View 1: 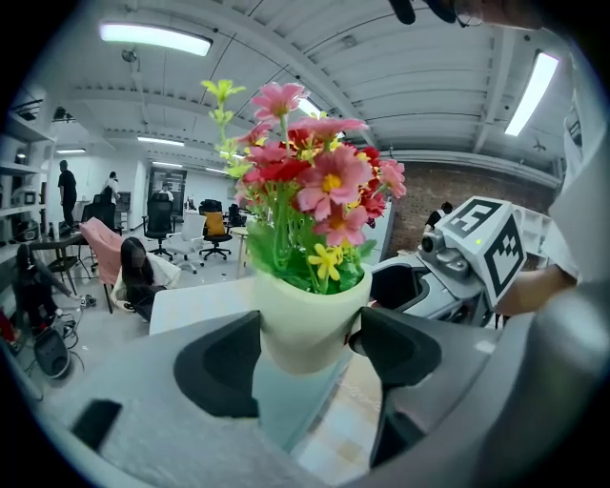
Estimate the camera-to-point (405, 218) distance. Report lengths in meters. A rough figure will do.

Around 2.6 m

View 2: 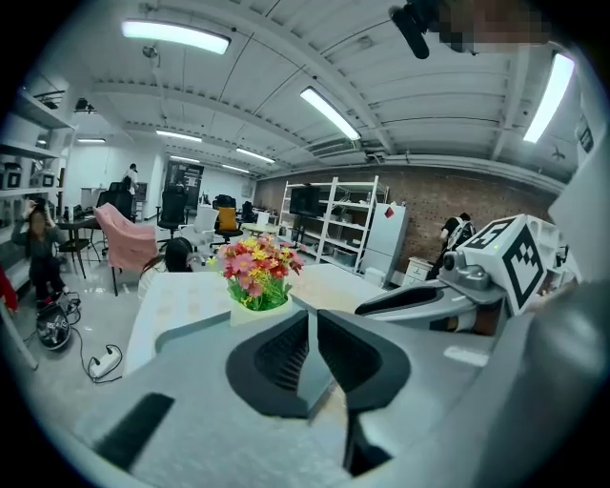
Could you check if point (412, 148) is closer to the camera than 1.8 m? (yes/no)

No

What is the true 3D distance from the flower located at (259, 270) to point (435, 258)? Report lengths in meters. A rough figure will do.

Around 3.1 m

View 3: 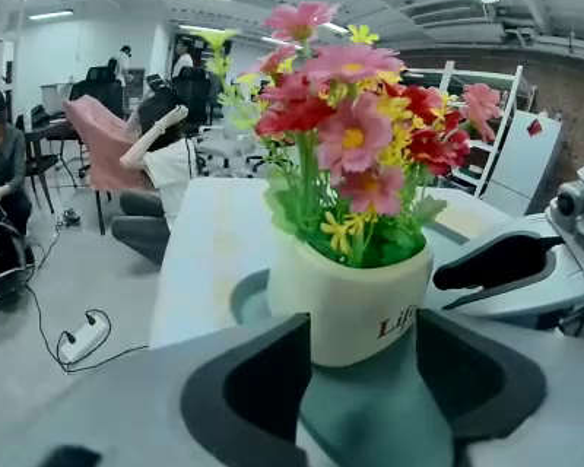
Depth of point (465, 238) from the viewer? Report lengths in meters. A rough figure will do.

Around 0.3 m

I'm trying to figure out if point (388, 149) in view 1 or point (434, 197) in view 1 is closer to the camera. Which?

Point (434, 197) in view 1

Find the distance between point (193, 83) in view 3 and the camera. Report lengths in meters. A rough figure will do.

Around 2.6 m

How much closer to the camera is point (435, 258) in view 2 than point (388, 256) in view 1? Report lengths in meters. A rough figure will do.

0.7 m

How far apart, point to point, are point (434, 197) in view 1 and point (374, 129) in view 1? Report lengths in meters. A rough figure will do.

Around 1.8 m

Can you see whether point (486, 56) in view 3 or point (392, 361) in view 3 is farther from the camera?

Point (486, 56) in view 3

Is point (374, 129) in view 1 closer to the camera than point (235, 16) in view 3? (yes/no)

Yes

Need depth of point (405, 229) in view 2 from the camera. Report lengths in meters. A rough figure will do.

Around 2.5 m

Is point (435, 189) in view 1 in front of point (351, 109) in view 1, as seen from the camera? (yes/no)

No

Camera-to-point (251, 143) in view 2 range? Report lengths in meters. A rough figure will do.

Around 3.8 m

